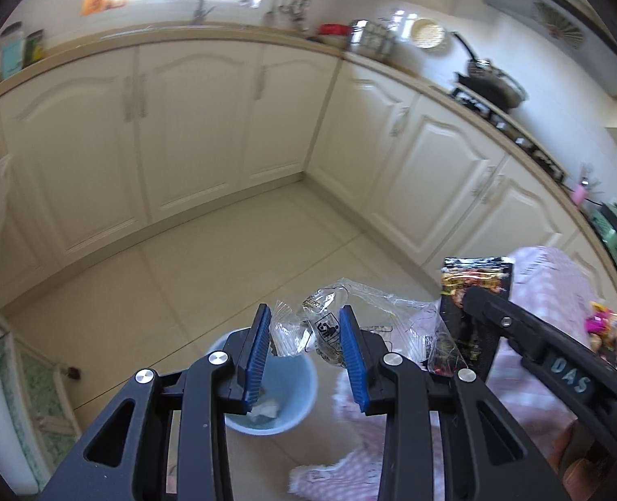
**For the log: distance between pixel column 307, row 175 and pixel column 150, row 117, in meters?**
approximately 0.944 meters

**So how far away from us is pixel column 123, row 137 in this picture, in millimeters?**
approximately 536 millimeters

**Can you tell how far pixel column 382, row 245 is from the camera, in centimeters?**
approximately 123.2 centimeters

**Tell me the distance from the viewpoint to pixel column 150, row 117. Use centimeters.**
approximately 56.2 centimeters

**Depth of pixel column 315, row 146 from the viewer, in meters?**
approximately 1.254 meters

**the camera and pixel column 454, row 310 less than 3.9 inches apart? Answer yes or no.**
no

